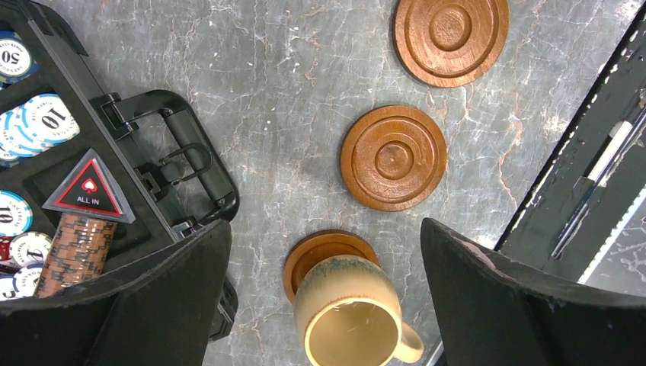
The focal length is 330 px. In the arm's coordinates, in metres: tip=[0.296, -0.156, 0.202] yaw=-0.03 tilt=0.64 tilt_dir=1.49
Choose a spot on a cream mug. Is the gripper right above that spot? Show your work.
Cream mug: at (355, 333)
Spot straight below the gripper: (317, 156)
Gap right in the picture ≈ 0.035 m
Gap up in the picture ≈ -0.174 m
Picture right, in the arm's axes = (cos(yaw), sin(yaw)) = (cos(-0.03), sin(-0.03)) = (1.000, -0.030)
Picture up, in the arm's axes = (-sin(yaw), cos(yaw)) = (0.030, 1.000)
Move = gap right * picture right + gap up * picture up = 0.035 * (1.000, -0.030) + (-0.174) * (0.030, 1.000) = (0.030, -0.175) m
New position = tip + move = (0.296, -0.156) + (0.030, -0.175) = (0.326, -0.331) m
Distance to move = sqrt(0.030^2 + (-0.175)^2) = 0.178 m
Lined up (within 0.02 m)? 0.178 >= 0.02, so no
